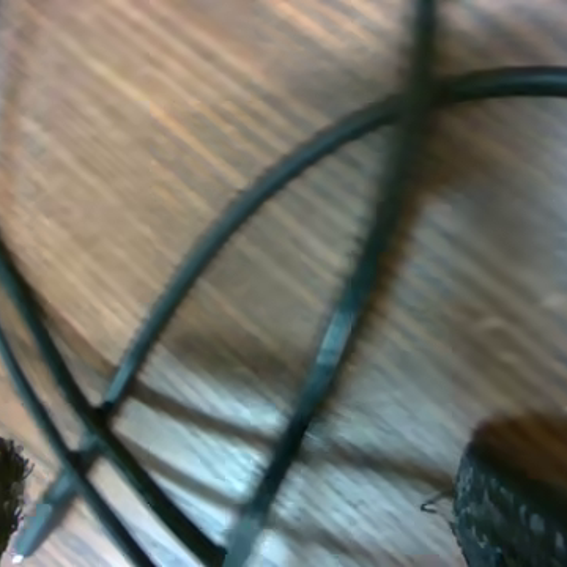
Query: How far is the silver-tipped plug located at column 41, row 507 from the end effector fingertips?
Result: I'd put it at 0.088 metres.
